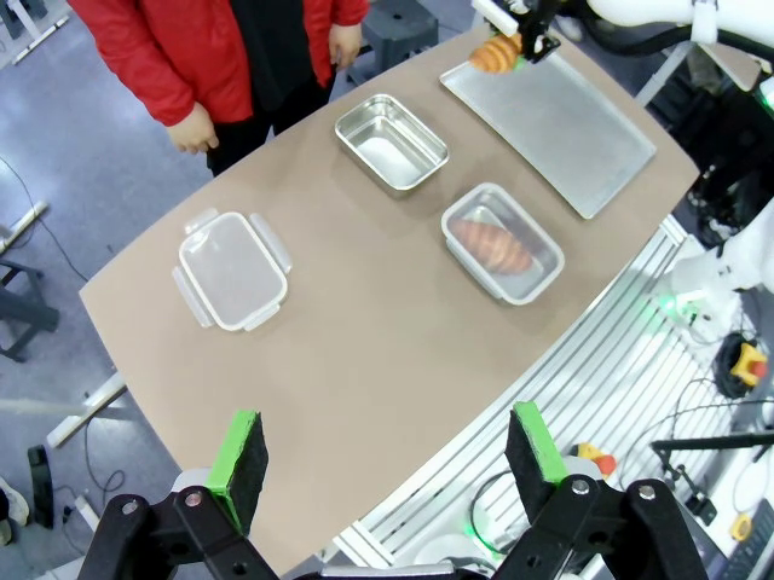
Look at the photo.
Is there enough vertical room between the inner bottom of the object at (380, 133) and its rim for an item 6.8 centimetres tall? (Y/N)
N
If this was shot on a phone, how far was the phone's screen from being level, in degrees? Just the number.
16
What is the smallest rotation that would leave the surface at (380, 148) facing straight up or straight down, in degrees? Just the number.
3
